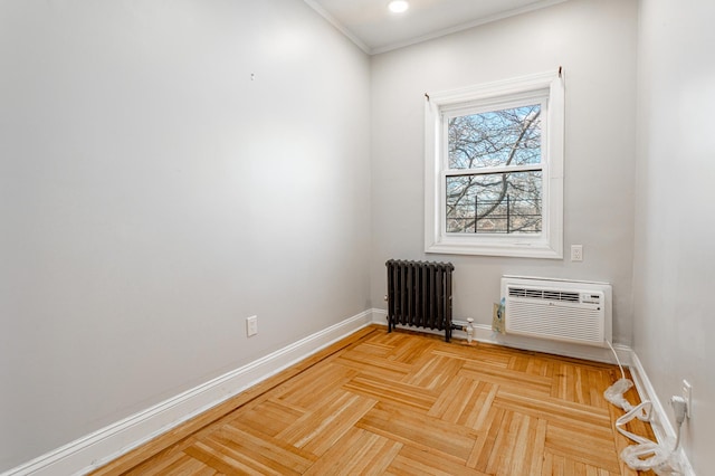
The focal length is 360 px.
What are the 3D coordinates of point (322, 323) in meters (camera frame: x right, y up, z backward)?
(-0.30, -0.72, -3.06)

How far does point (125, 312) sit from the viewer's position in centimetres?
172

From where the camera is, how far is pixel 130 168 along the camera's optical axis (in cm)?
172

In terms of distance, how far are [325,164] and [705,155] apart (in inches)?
92.3

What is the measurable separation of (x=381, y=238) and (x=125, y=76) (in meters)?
2.48

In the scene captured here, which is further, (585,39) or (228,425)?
(585,39)

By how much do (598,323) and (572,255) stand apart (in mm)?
522

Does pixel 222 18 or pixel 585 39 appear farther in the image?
pixel 585 39

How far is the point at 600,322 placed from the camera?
2592 mm

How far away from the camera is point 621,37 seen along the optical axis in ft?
8.41

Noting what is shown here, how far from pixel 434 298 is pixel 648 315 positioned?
4.91ft

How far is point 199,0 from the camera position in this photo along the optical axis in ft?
6.62

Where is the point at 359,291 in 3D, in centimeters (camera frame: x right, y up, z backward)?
(2, -52, -355)

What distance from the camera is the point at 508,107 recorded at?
309cm

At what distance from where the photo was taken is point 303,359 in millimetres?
2799

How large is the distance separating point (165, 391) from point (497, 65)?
332 centimetres

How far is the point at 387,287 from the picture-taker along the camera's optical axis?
3.61 metres

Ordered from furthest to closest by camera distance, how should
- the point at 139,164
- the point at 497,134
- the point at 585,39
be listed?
the point at 497,134 → the point at 585,39 → the point at 139,164

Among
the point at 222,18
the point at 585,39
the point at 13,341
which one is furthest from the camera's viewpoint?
the point at 585,39

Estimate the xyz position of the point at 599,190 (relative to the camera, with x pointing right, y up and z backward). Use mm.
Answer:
(1793, 352, -2674)

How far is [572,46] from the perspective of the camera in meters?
2.72

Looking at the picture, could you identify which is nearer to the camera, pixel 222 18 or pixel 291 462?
pixel 291 462

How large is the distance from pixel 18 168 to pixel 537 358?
327cm
